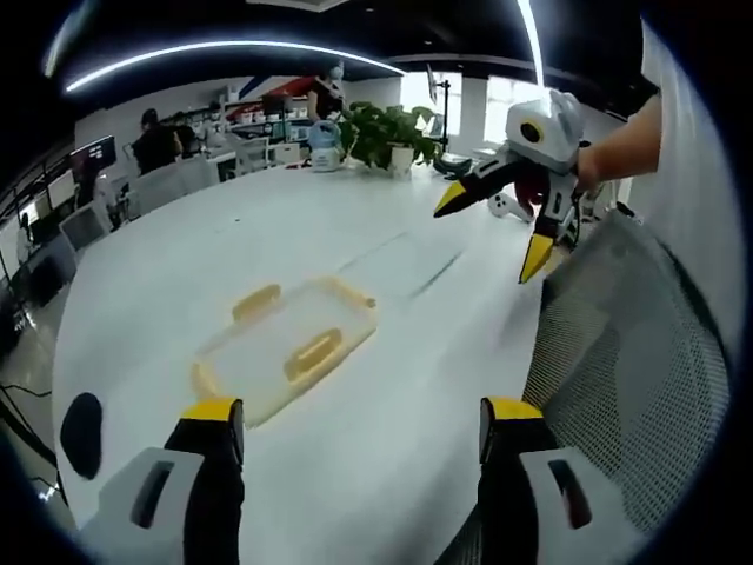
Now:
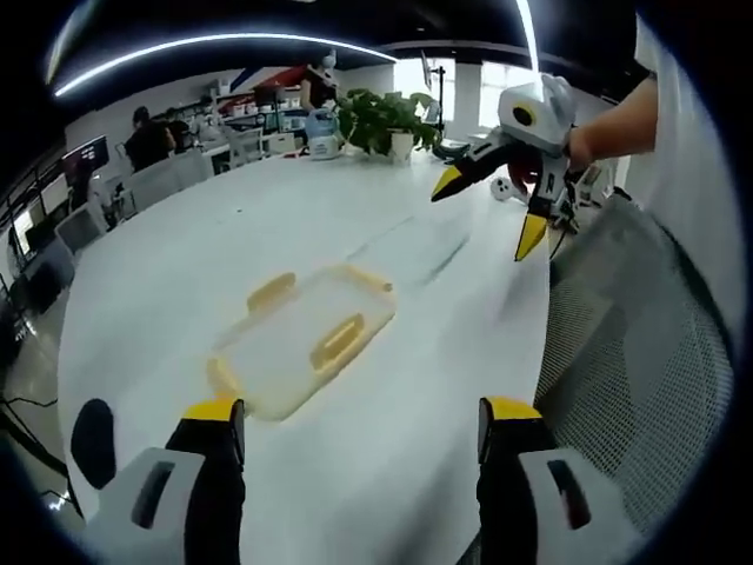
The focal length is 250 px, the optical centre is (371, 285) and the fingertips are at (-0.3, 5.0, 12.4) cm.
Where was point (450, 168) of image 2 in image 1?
[453, 185]
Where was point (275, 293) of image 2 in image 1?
[259, 304]
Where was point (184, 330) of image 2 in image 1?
[173, 333]
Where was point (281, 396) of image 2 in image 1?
[258, 403]
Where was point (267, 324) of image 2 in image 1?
[250, 333]
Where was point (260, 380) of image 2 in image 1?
[240, 386]
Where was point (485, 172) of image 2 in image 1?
[491, 190]
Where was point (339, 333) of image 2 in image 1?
[314, 347]
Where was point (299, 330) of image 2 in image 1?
[279, 341]
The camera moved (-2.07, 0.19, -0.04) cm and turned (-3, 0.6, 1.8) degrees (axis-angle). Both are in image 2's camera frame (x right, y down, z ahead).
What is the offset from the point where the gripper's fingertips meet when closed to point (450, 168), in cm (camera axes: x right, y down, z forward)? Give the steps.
In image 1: (453, 185)
Lens distortion: too large to triangulate
Depth ≈ 25.3 cm
Right of the camera ≈ 9.0 cm
Down from the camera ≈ -13.3 cm
Offset = (right, down, depth) - fingertips = (9.0, -13.3, 25.3) - (-0.3, 5.0, 12.4) = (9.3, -18.3, 12.9) cm
Would closing now pinch that exact spot? no
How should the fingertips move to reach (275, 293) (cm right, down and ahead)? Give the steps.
In image 1: (259, 304)
Lens distortion: too large to triangulate
Depth ≈ 24.8 cm
Right of the camera ≈ -10.0 cm
Down from the camera ≈ 0.9 cm
Offset = (right, down, depth) - fingertips = (-10.0, 0.9, 24.8) - (-0.3, 5.0, 12.4) = (-9.7, -4.1, 12.4) cm
Would closing now pinch that exact spot? no
